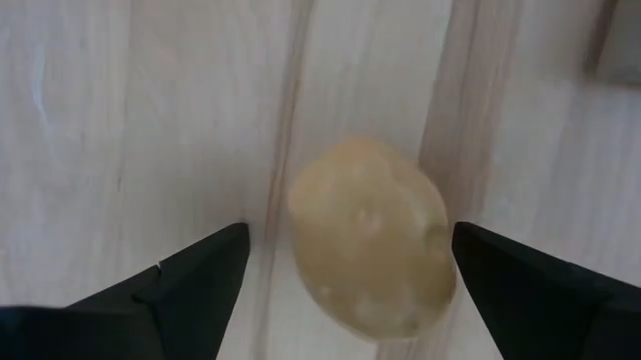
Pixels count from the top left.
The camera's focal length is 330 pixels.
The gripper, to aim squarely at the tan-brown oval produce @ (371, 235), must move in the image up.
